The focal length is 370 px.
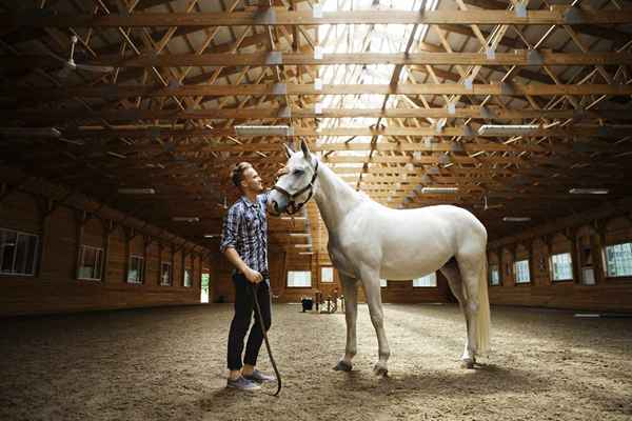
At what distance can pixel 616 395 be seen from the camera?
110 inches

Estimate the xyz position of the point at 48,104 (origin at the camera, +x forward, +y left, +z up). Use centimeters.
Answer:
(950, 682, 270)

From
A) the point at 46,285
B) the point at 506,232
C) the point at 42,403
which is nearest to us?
the point at 42,403

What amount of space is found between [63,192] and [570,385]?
15.8 meters

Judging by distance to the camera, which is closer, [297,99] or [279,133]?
[279,133]

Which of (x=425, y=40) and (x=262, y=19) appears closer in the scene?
(x=262, y=19)

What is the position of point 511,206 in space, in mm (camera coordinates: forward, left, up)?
(17203, -9036, 170)

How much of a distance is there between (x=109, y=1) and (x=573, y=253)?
66.9 feet

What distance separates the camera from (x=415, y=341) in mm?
6023

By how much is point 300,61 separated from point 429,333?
5690 millimetres

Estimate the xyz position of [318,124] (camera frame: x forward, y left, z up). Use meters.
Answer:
(13.41, -0.09, 3.10)

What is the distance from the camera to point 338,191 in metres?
3.76

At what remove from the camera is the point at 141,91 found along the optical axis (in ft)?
24.3

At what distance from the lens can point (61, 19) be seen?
17.4 feet

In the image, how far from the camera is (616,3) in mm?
6531

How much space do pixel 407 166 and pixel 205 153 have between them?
7.38 m

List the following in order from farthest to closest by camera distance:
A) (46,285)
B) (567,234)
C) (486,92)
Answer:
(567,234) > (46,285) > (486,92)

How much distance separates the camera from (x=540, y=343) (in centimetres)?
575

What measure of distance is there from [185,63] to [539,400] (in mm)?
6494

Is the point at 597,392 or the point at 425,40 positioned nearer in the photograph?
the point at 597,392

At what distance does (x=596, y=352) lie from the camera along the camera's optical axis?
4.89m

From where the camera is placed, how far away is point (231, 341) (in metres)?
2.99

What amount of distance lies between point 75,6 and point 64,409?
7.68 metres
